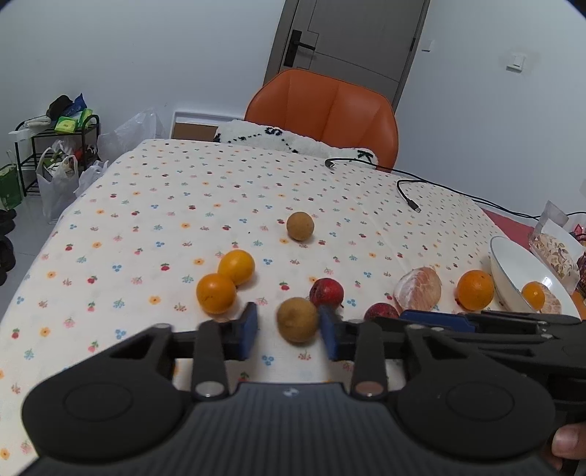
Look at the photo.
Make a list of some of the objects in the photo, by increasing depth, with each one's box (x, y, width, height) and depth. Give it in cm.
1. peeled tangerine: [394, 267, 47, 44]; 20.5 cm
2. white bowl: [490, 237, 90, 82]; 30.8 cm
3. orange leather chair: [245, 69, 153, 98]; 80.1 cm
4. white plastic bag: [74, 161, 34, 36]; 102.5 cm
5. white plastic bag: [97, 108, 69, 55]; 118.2 cm

